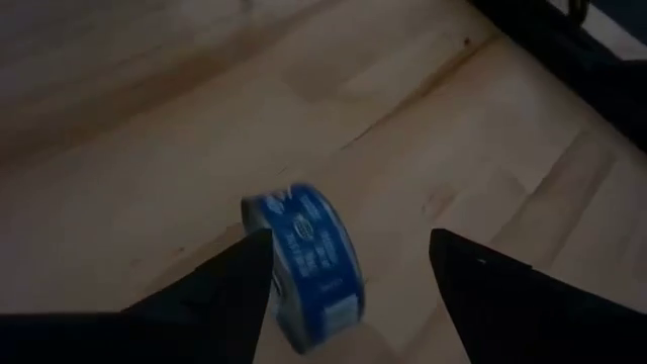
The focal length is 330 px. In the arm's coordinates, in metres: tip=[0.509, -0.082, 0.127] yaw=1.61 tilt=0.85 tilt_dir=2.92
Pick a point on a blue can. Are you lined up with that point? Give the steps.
Blue can: at (317, 283)
Spot straight below the gripper: (327, 264)
Gap right in the image: about -0.003 m
Gap up in the image: about -0.008 m
Image right, in the arm's axes = (cos(yaw), sin(yaw)) = (cos(1.61), sin(1.61)) = (-0.039, 0.999)
Image up, in the arm's axes = (-sin(yaw), cos(yaw)) = (-0.999, -0.039)
Move = gap right * image right + gap up * image up = -0.003 * (-0.039, 0.999) + (-0.008) * (-0.999, -0.039) = (0.008, -0.003) m
Goal = tip + move = (0.509, -0.082) + (0.008, -0.003) = (0.517, -0.085) m
Distance to move = sqrt(0.008^2 + (-0.003)^2) = 0.009 m
Lined up (within 0.02 m)? 0.009 < 0.02, so yes
